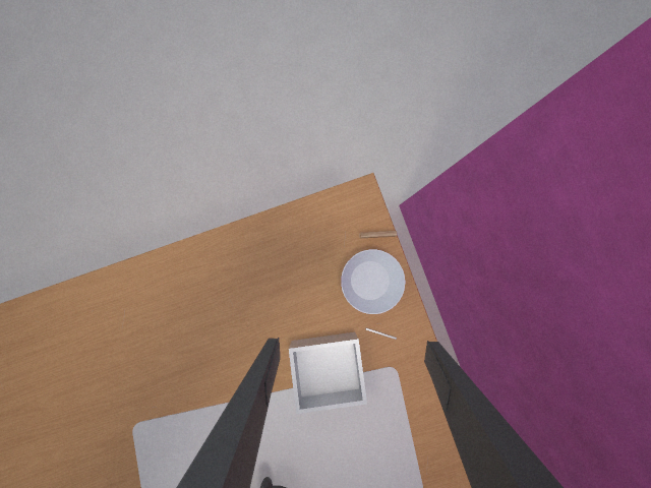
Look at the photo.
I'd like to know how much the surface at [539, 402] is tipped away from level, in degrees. 90°
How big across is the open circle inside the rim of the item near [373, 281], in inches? 3.5 inches
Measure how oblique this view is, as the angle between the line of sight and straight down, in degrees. 4°
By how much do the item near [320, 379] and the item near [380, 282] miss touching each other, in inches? 1.4 inches
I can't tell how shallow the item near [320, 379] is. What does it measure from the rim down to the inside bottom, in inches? 1.4 inches
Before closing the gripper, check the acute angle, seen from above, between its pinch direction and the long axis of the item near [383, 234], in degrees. 4°
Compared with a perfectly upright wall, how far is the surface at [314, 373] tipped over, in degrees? 90°
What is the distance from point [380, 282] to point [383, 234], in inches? 2.9 inches
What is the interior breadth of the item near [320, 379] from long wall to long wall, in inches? 3.0 inches
